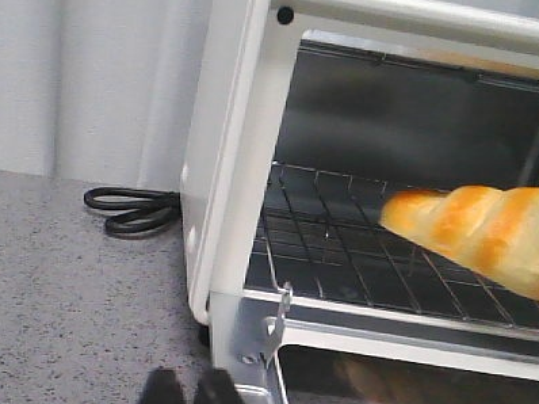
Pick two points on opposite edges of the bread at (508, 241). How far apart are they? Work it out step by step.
Actual size ≈ 5.2 cm
Opposite edges: (498, 282), (522, 187)
Apparent size = √((522 − 498)² + (282 − 187)²) = 98 px
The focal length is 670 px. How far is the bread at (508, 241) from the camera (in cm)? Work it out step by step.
Depth = focal length × actual size ÷ apparent size = 670 × 5.2 ÷ 98 = 35.6 cm
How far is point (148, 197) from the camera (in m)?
0.572
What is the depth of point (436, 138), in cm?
52.0
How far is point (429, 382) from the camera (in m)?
0.394
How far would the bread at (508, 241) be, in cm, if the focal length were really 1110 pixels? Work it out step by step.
Depth = focal length × actual size ÷ apparent size = 1110 × 5.2 ÷ 98 = 58.9 cm
